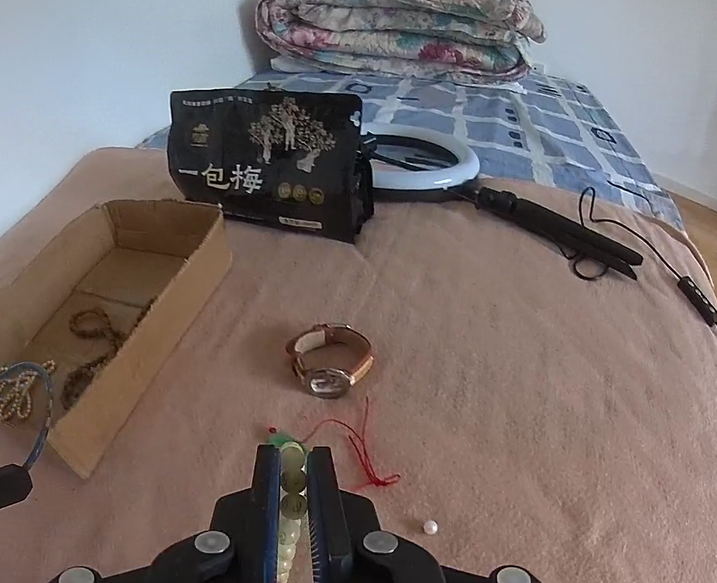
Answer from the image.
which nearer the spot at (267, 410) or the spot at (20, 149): The spot at (267, 410)
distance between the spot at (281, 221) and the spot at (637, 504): 422 millimetres
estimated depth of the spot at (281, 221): 459 millimetres
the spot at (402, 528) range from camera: 235 millimetres
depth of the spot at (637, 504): 239 millimetres
